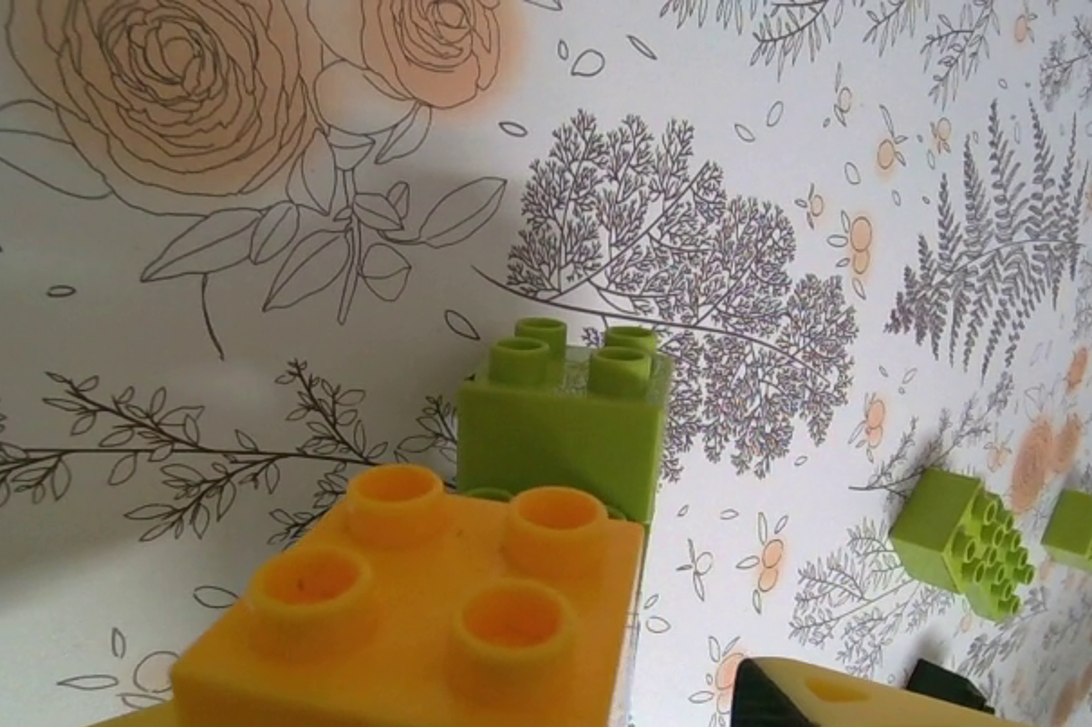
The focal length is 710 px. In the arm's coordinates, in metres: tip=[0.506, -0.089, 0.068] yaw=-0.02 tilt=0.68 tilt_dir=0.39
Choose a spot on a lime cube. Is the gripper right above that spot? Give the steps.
Lime cube: at (567, 414)
Spot straight below the gripper: (383, 577)
Offset right in the picture ≈ 0.012 m
Offset up in the picture ≈ 0.035 m
Picture right, in the arm's axes = (cos(yaw), sin(yaw)) = (cos(-0.02), sin(-0.02)) = (1.000, -0.020)
Picture up, in the arm's axes = (-sin(yaw), cos(yaw)) = (0.020, 1.000)
Move = offset right × picture right + offset up × picture up = 0.012 × (1.000, -0.020) + 0.035 × (0.020, 1.000) = (0.013, 0.035) m
Goal = tip + move = (0.506, -0.089) + (0.013, 0.035) = (0.519, -0.054) m
Length of the move = √(0.013² + 0.035²) = 0.037 m
Lined up (within 0.02 m)? 0.037 ≥ 0.02, so no
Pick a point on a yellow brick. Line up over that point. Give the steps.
Yellow brick: at (430, 670)
Spot straight below the gripper: (383, 577)
Offset right in the picture ≈ -0.028 m (as if seen from straight overhead; perspective puts the point's pixel right of the landing spot)
Offset up in the picture ≈ 0.024 m (as if seen from straight overhead; perspective puts the point's pixel below the landing spot)
Picture right, in the arm's axes = (cos(yaw), sin(yaw)) = (cos(-0.02), sin(-0.02)) = (1.000, -0.020)
Picture up, in the arm's axes = (-sin(yaw), cos(yaw)) = (0.020, 1.000)
Move = offset right × picture right + offset up × picture up = -0.028 × (1.000, -0.020) + 0.024 × (0.020, 1.000) = (-0.028, 0.025) m
Goal = tip + move = (0.506, -0.089) + (-0.028, 0.025) = (0.478, -0.064) m
Length of the move = √((-0.028)² + 0.025²) = 0.038 m
Lined up already (within 0.02 m)? 0.038 ≥ 0.02, so no
